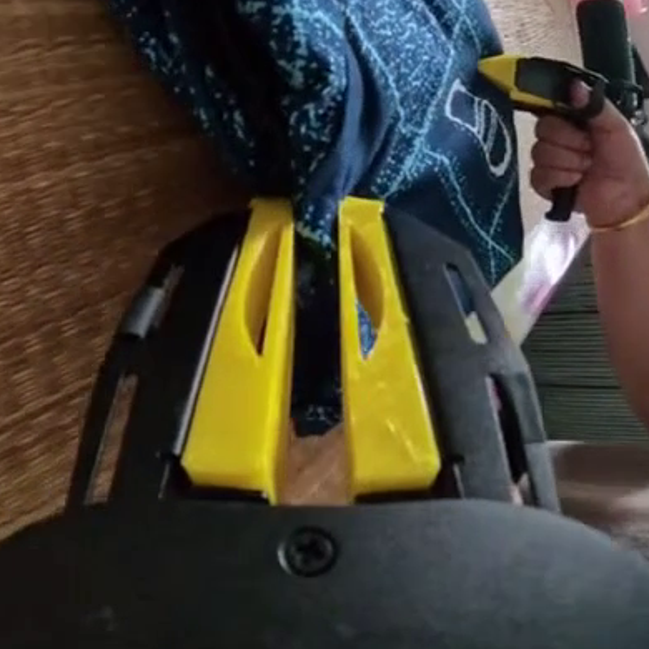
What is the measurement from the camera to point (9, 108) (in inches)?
5.91

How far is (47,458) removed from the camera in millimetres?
175

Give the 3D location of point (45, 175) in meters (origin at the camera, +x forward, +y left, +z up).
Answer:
(0.166, 0.115, 0.055)

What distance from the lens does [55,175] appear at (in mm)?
169

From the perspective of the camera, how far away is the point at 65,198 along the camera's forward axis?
0.174 meters

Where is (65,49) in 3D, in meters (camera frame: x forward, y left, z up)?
(0.162, 0.115, 0.113)

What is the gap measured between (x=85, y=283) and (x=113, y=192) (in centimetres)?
4.2

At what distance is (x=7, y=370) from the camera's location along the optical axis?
0.532ft

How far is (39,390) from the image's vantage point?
0.172 metres

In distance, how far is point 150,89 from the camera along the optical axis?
194 millimetres

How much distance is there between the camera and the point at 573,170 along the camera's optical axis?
1.181ft

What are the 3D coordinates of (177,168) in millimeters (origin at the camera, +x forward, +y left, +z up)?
(210, 71, 72)

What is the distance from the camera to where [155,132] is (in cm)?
20.0
